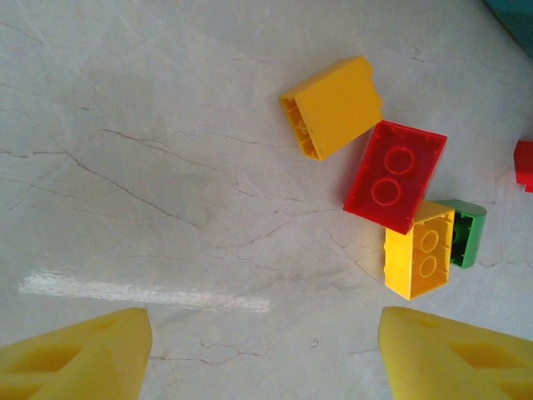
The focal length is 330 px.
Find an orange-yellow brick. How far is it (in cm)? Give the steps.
Position in the image: (334, 106)
Edges: (293, 132), (372, 85)
Size in the image = √((372 − 293)² + (132 − 85)²) = 92 px
Actual size ≈ 4.0 cm
Distance from the camera = focal length × actual size / size in the image = 330 × 4.0 / 92 = 14.3 cm
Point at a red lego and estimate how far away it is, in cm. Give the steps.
Position in the image: (402, 154)
Edges: (375, 222), (413, 128)
Size in the image = √((413 − 375)² + (222 − 128)²) = 101 px
Actual size ≈ 4.7 cm
Distance from the camera = focal length × actual size / size in the image = 330 × 4.7 / 101 = 15.4 cm
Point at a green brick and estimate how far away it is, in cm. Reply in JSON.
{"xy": [470, 216], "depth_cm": 18.0}
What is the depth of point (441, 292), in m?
0.23
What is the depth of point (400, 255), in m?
0.18
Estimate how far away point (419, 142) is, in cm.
15.0
